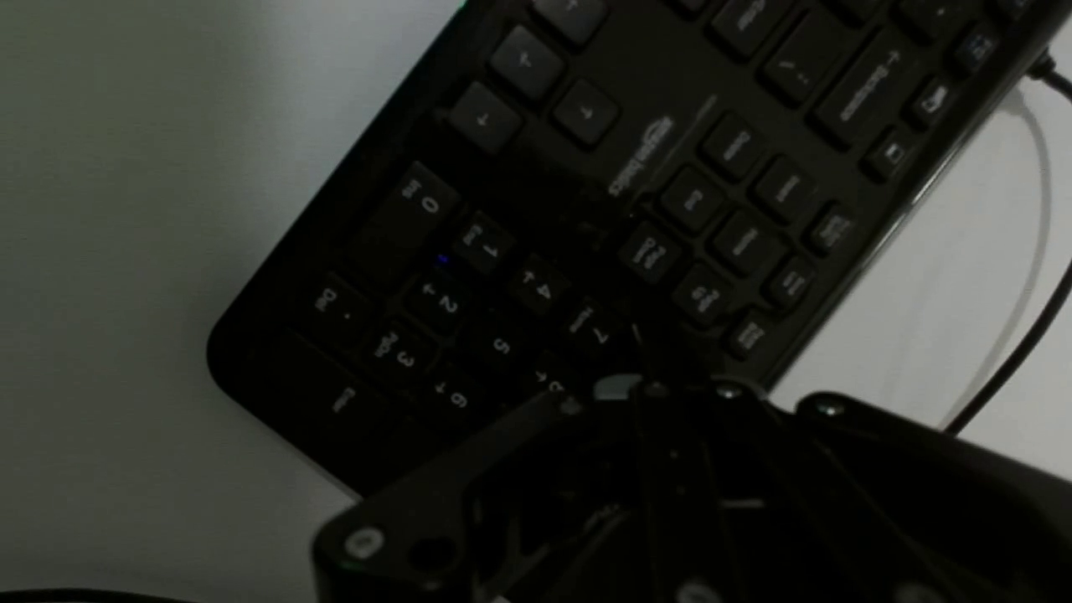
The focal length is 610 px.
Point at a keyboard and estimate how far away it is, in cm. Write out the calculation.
Position in the image: (631, 160)
Edge pixels: (443, 31), (815, 332)
Span in pixels = √((815 − 443)² + (332 − 31)²) = 479 px
Real span ≈ 13.4 cm
Distance from the camera = focal length × real span ÷ span in pixels = 610 × 13.4 ÷ 479 = 17.1 cm
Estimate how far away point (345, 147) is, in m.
0.175
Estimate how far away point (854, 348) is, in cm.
20.6
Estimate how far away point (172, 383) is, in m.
0.177
